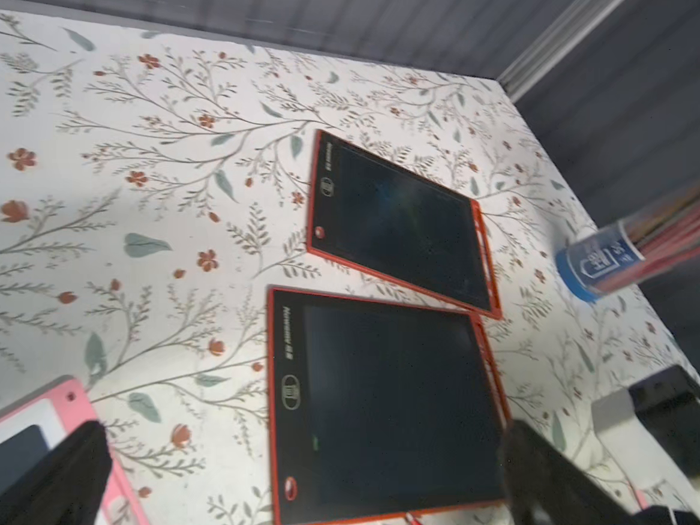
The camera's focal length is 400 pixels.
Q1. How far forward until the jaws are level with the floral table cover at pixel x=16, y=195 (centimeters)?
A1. Around 17.8 centimeters forward.

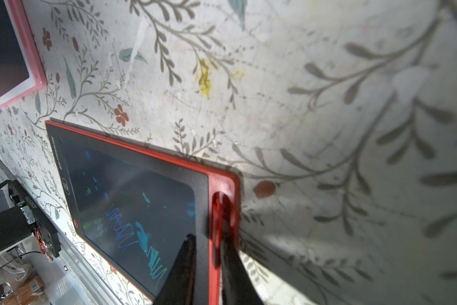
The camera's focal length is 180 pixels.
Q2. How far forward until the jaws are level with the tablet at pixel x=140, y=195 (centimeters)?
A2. Around 3.4 centimeters forward.

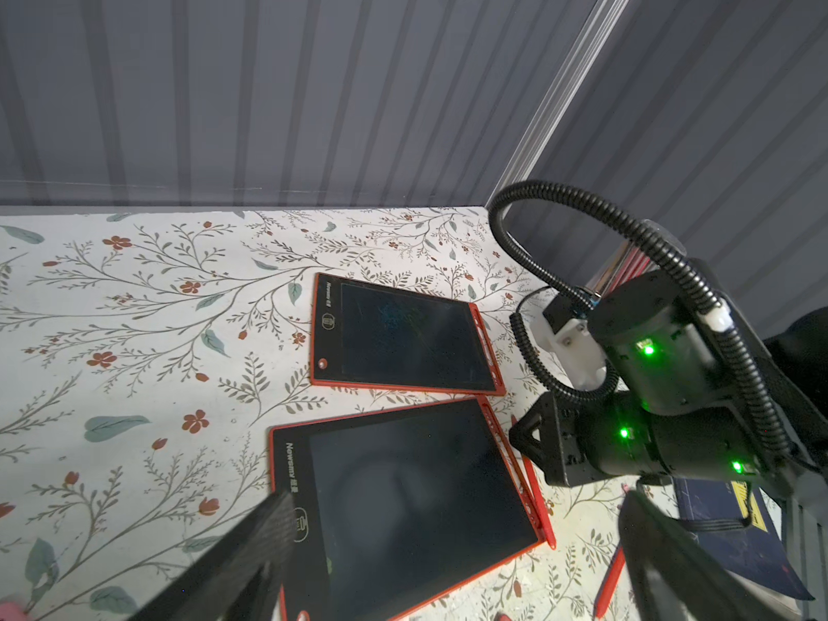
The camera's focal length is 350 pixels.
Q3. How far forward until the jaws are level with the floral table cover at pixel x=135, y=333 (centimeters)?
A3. Around 17.9 centimeters forward.

